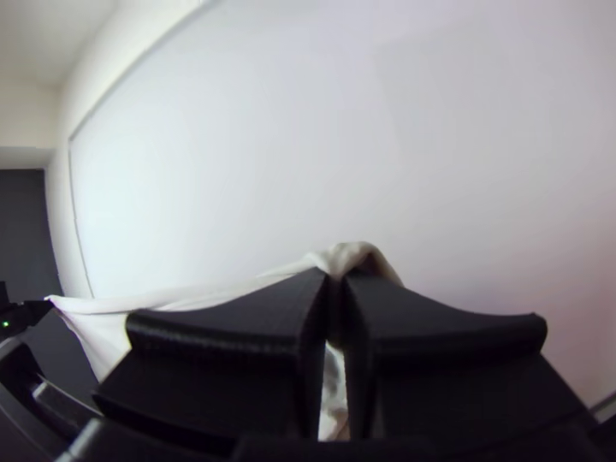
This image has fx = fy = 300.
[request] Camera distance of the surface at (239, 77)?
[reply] 490 millimeters
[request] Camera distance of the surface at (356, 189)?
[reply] 442 millimeters
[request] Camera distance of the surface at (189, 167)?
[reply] 569 millimeters
